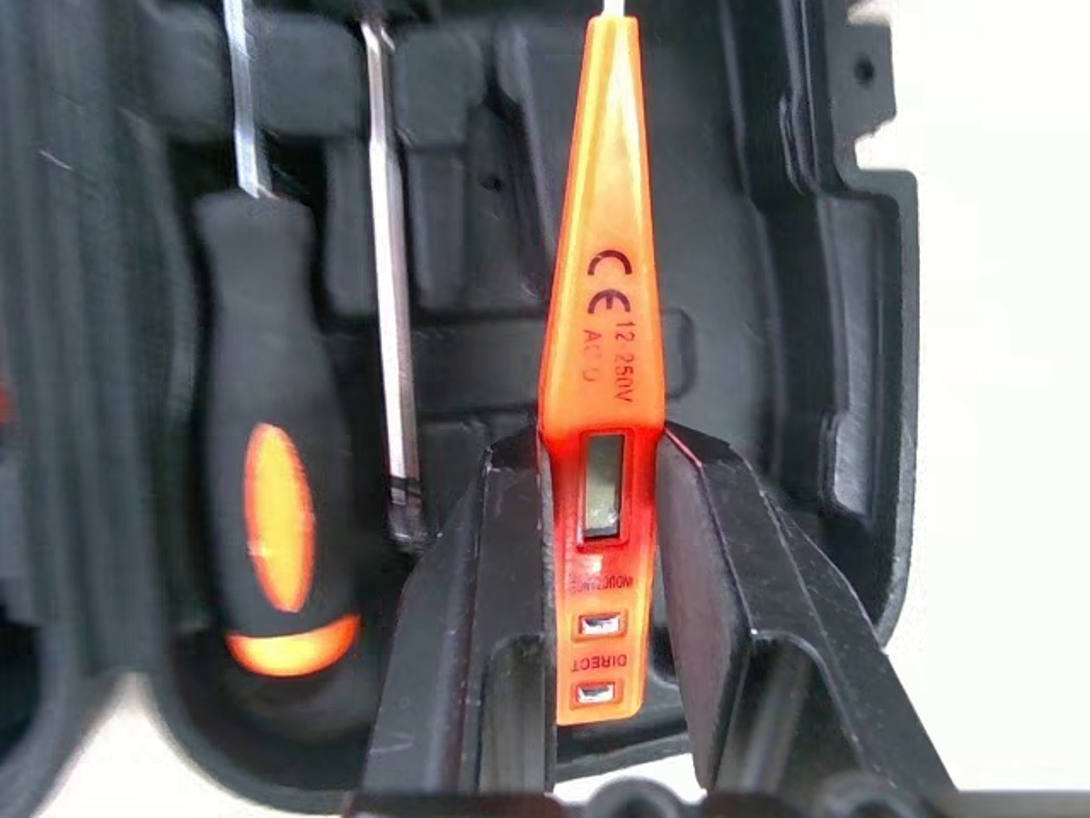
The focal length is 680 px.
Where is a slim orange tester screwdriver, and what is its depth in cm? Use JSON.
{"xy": [595, 358], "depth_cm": 8.6}
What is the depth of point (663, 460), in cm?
9.0
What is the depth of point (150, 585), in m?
0.11
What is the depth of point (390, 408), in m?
0.12
